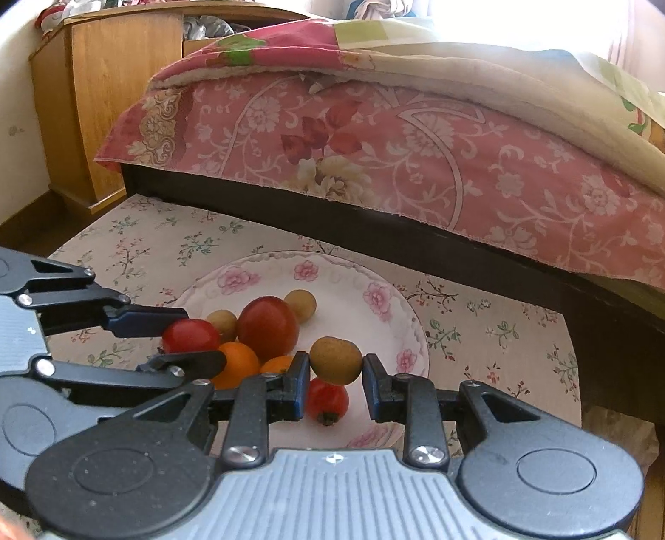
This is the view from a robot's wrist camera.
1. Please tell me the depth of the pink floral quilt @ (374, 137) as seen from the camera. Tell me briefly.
Seen from the camera, the pink floral quilt @ (374, 137) lies at a depth of 261 millimeters.
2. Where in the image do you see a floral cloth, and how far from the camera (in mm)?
(170, 238), 325 millimeters
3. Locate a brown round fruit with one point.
(336, 360)
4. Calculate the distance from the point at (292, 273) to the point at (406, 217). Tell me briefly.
Taking depth into account, the point at (292, 273) and the point at (406, 217) are 112 millimeters apart.
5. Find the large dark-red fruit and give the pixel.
(268, 328)
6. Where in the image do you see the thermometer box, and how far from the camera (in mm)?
I can't find the thermometer box in this picture.
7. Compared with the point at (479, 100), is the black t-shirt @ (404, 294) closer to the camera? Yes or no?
No black t-shirt in view, so I can't say.
